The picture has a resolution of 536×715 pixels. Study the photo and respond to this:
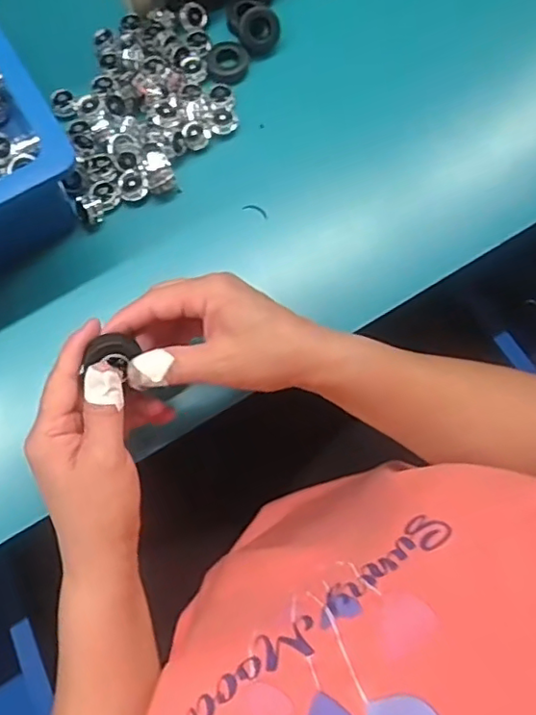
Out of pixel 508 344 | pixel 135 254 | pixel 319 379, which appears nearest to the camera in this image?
pixel 319 379

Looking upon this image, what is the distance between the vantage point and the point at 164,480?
0.557 m

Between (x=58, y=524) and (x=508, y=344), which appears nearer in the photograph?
(x=58, y=524)

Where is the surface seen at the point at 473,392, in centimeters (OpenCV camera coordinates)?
(12.8, 1.9, 39.5)

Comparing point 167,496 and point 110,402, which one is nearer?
point 110,402

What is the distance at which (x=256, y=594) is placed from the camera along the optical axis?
1.193ft

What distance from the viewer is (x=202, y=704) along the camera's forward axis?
294 mm

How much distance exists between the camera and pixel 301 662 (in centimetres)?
28.3

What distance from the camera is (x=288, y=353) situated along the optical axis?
1.192 feet

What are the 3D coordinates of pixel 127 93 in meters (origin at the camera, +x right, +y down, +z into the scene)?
(-0.124, -0.232, 0.489)

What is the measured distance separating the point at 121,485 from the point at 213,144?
0.304 m

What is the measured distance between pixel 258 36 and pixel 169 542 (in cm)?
47.6

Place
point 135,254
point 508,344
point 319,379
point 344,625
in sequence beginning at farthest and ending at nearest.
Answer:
point 508,344 > point 135,254 > point 319,379 > point 344,625

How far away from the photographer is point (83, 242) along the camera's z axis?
0.476 m

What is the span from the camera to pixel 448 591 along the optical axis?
0.275 metres

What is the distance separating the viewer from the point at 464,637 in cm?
25.4

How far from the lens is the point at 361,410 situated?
415mm

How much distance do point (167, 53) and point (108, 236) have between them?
183 mm

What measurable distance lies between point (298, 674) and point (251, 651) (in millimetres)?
32

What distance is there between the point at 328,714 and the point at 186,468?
0.331 metres

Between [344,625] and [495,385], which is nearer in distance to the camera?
[344,625]

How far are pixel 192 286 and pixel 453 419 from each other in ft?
0.596

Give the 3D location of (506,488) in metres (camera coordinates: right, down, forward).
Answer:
(0.124, 0.066, 0.339)
